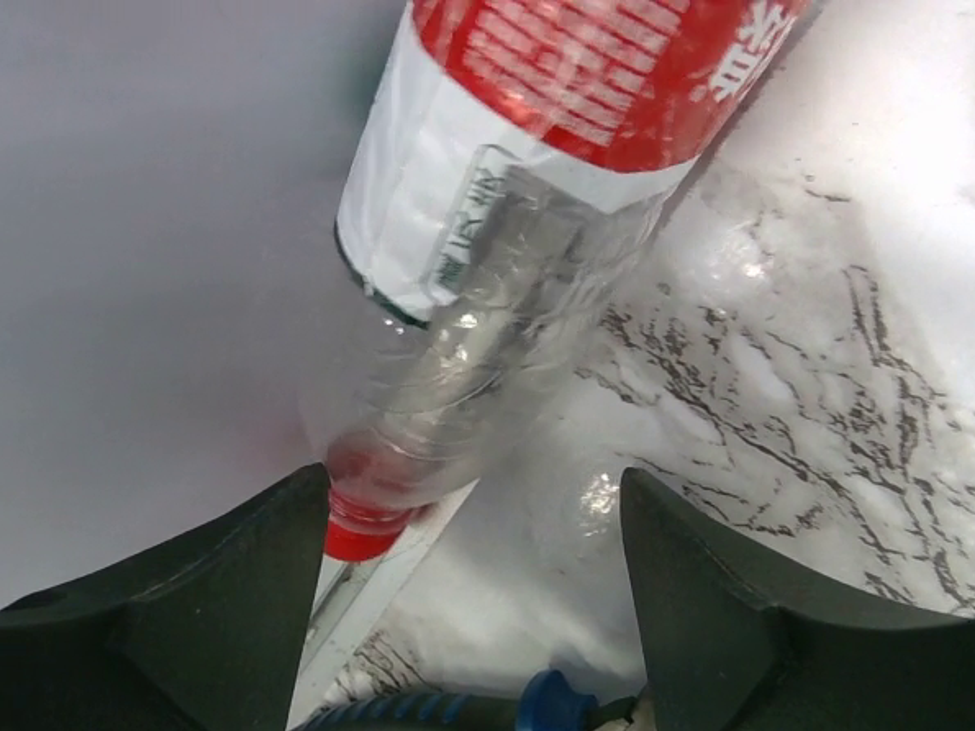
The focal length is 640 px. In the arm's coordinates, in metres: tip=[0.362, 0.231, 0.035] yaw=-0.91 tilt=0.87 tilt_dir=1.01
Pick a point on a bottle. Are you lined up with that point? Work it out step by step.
Bottle: pixel (536, 127)
Spot straight below the gripper: (503, 469)
Error right in the picture ≈ 0.031 m
Error up in the picture ≈ 0.062 m
Picture right, in the arm's axes = (cos(yaw), sin(yaw)) = (cos(-0.91), sin(-0.91)) = (0.614, -0.790)
Picture up, in the arm's axes = (-sin(yaw), cos(yaw)) = (0.790, 0.614)
Move = error right × picture right + error up × picture up = 0.031 × (0.614, -0.790) + 0.062 × (0.790, 0.614) = (0.068, 0.014) m
New position = tip + move = (0.362, 0.231) + (0.068, 0.014) = (0.430, 0.245) m
Distance to move = √(0.068² + 0.014²) = 0.069 m
Lined up (within 0.02 m)? 0.069 ≥ 0.02, so no
